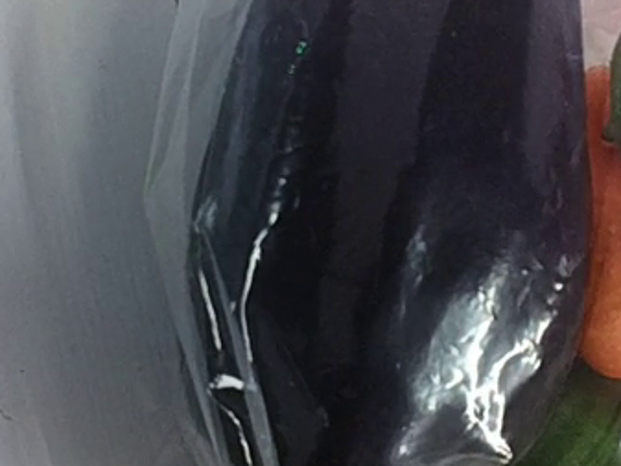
Is the dark purple eggplant at (x=397, y=207) in excess of 1 inch from the lens?
1) Yes
2) No
1) Yes
Is the spot at (x=597, y=299) in excess of 3.2 inches from the lens?
1) No
2) Yes
2) Yes
Is the spot at (x=540, y=133) in excess of 4.7 inches from the lens?
1) No
2) Yes
1) No
Is the spot at (x=26, y=13) in excess of 12 inches from the lens?
1) Yes
2) No
2) No
Is the spot at (x=465, y=203) in excess of 1.6 inches from the lens?
1) Yes
2) No
1) Yes
